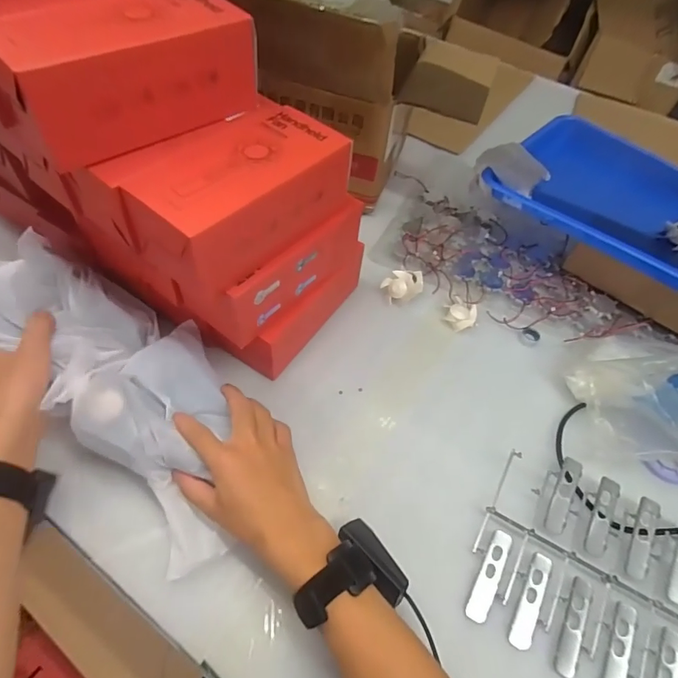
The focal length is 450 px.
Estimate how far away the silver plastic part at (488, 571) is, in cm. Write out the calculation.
Endpoints: (506, 532), (473, 621)
Actual size: about 8.3 cm
Size in pixels = sqrt((506 - 473)^2 + (621 - 532)^2) = 95 px
Distance = focal length * actual size / size in pixels = 450 * 8.3 / 95 = 39.3 cm
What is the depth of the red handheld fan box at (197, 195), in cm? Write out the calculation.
Endpoints: (106, 235), (348, 138)
Actual size: about 23.2 cm
Size in pixels = sqrt((348 - 106)^2 + (235 - 138)^2) = 261 px
Distance = focal length * actual size / size in pixels = 450 * 23.2 / 261 = 40.0 cm
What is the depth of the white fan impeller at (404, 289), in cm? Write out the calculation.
Endpoints: (380, 286), (423, 286)
Actual size: about 5.6 cm
Size in pixels = 423 - 380 = 43 px
Distance = focal length * actual size / size in pixels = 450 * 5.6 / 43 = 58.6 cm
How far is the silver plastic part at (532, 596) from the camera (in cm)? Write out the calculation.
Endpoints: (542, 554), (517, 649)
Actual size: about 8.4 cm
Size in pixels = sqrt((542 - 517)^2 + (649 - 554)^2) = 98 px
Distance = focal length * actual size / size in pixels = 450 * 8.4 / 98 = 38.6 cm
